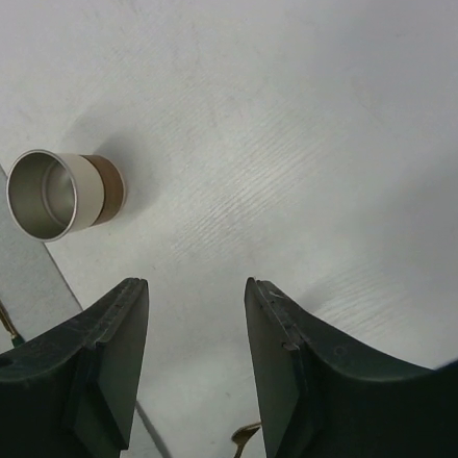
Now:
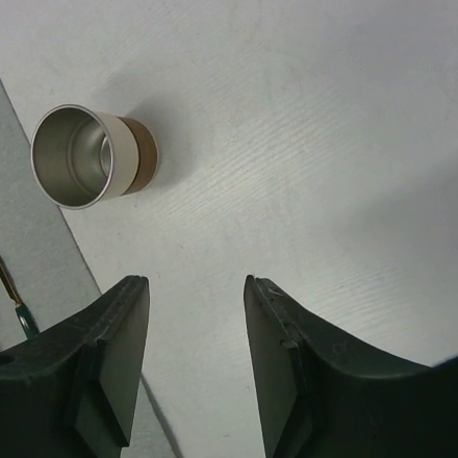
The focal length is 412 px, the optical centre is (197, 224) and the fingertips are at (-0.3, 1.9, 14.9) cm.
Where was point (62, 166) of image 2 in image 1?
[38, 203]
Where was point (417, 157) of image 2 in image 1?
[349, 166]
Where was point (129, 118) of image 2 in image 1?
[95, 155]
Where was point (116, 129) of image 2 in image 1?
[79, 167]
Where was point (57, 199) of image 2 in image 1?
[33, 234]
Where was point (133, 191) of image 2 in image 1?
[104, 220]
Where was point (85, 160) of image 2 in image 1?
[60, 196]
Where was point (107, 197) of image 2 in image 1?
[77, 228]
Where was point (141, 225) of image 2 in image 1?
[116, 250]
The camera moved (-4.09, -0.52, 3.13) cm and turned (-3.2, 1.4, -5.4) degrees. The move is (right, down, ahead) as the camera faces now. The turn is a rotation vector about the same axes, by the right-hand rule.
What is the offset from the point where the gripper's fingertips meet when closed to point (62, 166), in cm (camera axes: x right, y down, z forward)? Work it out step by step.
Match in image 1: (38, 203)
Lens distortion: small
With the camera's turn undone = (38, 203) rotated by (3.2, -1.4, 5.4) degrees = (29, 164)
Parallax in x = 29 - 62 = -33 px
Pixels from centre = 29 - 197 = -168 px
Depth = (focal length × move right - pixels from centre × move ahead) / parallax = (412 × (-4.09) - (-168) × 3.13) / (-33) = (-1685.08 - (-525.84)) / (-33) = -1159.24 / (-33) = 35.1 cm
Right of the camera = (x - centre x) × depth / focal length = (62 - 197) × 35.1 / 412 = -11.5 cm
Down from the camera = (y - centre y) × depth / focal length = (166 - 224) × 35.1 / 412 = -4.9 cm
Offset = (right, down, depth) - fingertips = (-11.5, -4.9, 35.1) - (-0.3, 1.9, 14.9) = (-11.2, -6.8, 20.2) cm
Between the fingers? no
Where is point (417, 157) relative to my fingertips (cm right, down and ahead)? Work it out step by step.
Match in image 1: (349, 166)
Lens distortion: small
With the camera's turn undone = (349, 166) rotated by (3.2, -1.4, 5.4) degrees = (345, 157)
Parallax in x = 345 - 417 = -72 px
Pixels from centre = 345 - 197 = 148 px
Depth = (focal length × move right - pixels from centre × move ahead) / parallax = (412 × (-4.09) - 148 × 3.13) / (-72) = (-1685.08 - 463.24) / (-72) = -2148.32 / (-72) = 29.8 cm
Right of the camera ≈ 16.1 cm
Down from the camera ≈ -4.9 cm
Offset = (right, down, depth) - fingertips = (16.1, -4.9, 29.8) - (-0.3, 1.9, 14.9) = (16.4, -6.8, 14.9) cm
Between the fingers? no
